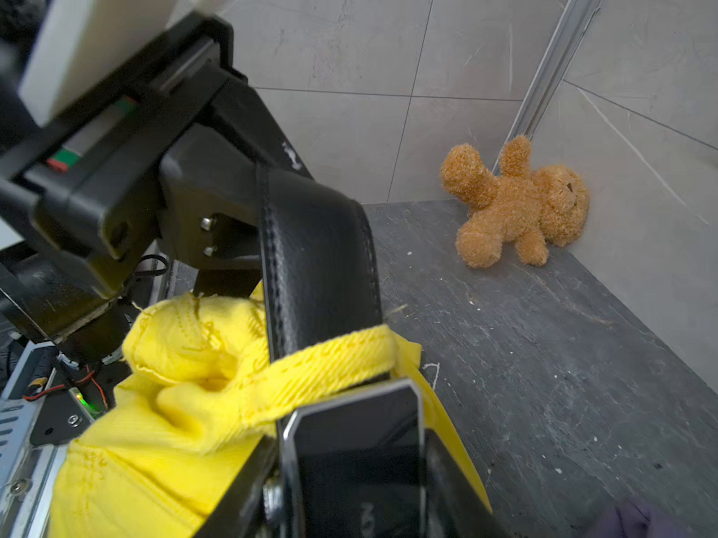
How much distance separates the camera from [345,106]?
563 mm

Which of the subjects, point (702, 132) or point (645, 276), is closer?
point (702, 132)

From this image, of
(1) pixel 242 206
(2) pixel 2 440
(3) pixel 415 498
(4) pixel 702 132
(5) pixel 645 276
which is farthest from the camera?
(5) pixel 645 276

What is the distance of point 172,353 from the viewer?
0.117 meters

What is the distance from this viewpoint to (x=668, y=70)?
45.6 centimetres

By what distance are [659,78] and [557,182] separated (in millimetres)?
182

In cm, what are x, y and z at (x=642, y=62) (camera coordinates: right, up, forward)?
(44.8, 30.4, 48.4)

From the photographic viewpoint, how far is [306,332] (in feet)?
0.258

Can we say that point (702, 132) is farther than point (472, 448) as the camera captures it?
Yes

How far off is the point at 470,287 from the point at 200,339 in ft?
1.481

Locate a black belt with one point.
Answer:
[321, 260]

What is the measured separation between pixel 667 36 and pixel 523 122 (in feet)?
0.773

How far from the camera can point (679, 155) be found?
0.452 m

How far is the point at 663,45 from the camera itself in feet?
1.507

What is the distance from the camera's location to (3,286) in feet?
0.747

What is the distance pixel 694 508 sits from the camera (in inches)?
12.49

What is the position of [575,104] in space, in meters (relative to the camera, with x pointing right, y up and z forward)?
(0.416, 0.294, 0.586)

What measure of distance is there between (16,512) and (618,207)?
0.836m
